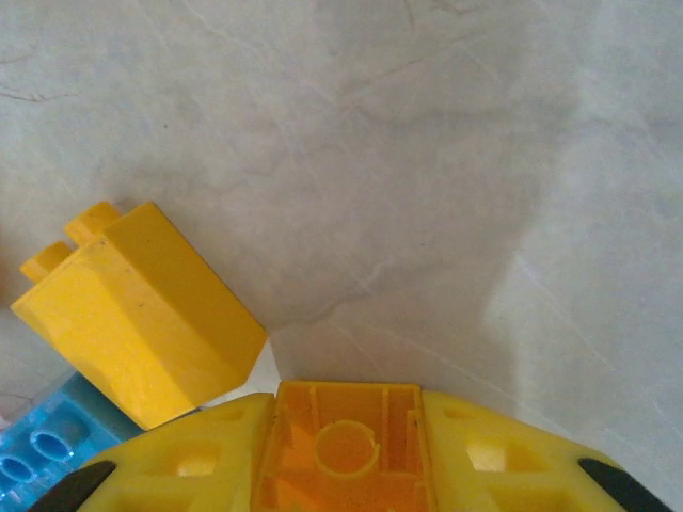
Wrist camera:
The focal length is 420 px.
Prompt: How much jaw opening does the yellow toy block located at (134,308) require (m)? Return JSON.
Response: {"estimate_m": 0.038}

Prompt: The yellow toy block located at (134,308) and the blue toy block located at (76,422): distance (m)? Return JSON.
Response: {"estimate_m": 0.034}

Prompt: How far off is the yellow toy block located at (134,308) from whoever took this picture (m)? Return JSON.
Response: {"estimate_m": 0.076}

